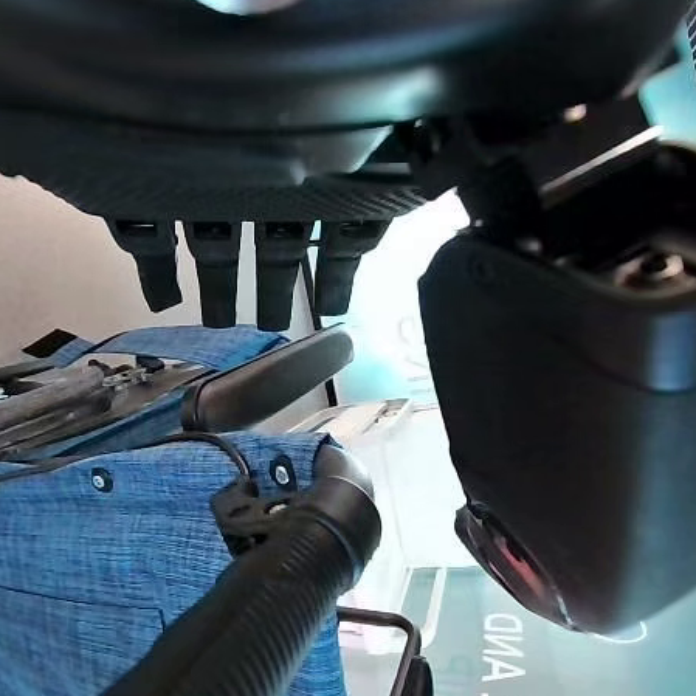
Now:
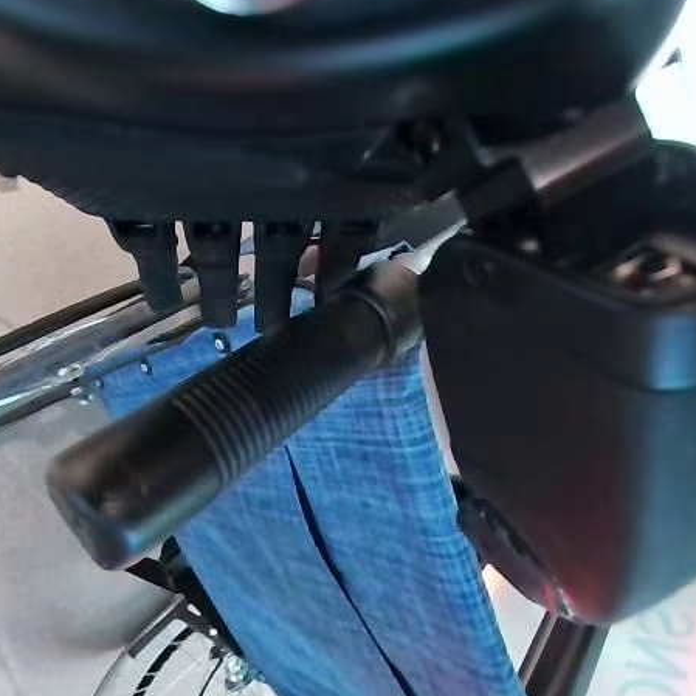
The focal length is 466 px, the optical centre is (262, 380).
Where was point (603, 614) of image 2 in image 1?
on the gripper
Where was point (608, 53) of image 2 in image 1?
on the gripper
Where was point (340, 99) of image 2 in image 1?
on the gripper
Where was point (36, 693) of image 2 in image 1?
out of view
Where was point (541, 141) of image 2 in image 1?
on the gripper
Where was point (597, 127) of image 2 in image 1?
on the gripper
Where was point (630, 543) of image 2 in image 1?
on the gripper
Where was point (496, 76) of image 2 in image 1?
on the gripper
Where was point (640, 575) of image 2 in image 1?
on the gripper
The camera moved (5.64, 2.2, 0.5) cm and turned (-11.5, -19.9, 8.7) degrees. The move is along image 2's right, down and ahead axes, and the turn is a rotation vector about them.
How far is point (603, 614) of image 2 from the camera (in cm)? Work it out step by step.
In image 1: it moves with the camera, so can't triangulate
Depth by eye ~ 7.7 cm
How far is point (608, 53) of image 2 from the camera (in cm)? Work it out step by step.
In image 1: it moves with the camera, so can't triangulate
Depth by eye ~ 4.4 cm
